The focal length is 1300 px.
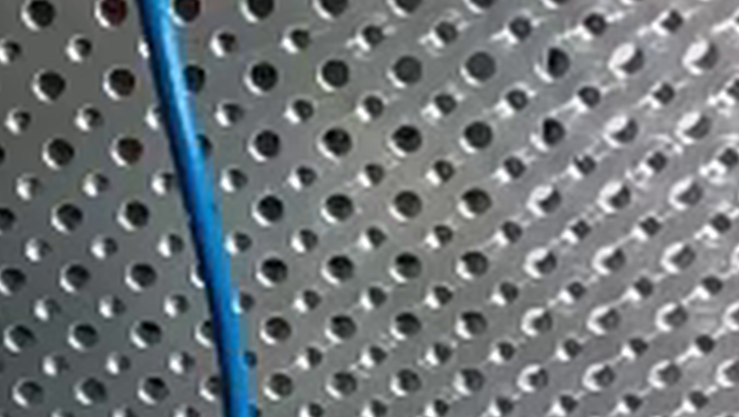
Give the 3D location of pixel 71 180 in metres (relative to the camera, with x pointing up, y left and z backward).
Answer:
(0.008, 0.087, -0.378)

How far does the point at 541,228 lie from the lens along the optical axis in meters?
0.392

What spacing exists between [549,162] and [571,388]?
76 millimetres

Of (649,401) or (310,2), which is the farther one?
(649,401)

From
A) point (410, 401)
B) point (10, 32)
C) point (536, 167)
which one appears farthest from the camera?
point (410, 401)

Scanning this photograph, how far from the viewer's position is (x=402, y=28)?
36.6 centimetres

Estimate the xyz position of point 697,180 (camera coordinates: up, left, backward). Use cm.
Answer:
(0.7, -9.4, -38.9)

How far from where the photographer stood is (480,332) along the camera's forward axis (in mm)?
405

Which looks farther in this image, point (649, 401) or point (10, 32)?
point (649, 401)

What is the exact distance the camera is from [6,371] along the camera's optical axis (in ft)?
1.319

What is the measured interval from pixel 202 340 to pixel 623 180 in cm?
13.5

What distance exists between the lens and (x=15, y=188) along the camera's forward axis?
0.379 m

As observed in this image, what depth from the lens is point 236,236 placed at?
0.391 meters

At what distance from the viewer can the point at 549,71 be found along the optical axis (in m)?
0.377

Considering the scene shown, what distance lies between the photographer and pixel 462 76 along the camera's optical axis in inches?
14.66

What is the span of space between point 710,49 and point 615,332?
0.289ft

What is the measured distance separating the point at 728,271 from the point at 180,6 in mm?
179

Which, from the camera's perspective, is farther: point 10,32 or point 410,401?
point 410,401

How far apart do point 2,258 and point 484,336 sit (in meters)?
0.149

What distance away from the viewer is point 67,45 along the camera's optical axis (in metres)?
0.363

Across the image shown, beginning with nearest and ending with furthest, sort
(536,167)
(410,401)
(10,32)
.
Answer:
1. (10,32)
2. (536,167)
3. (410,401)

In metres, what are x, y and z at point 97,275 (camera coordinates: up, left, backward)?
(-0.020, 0.082, -0.391)

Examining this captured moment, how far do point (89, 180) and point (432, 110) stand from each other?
0.332 ft
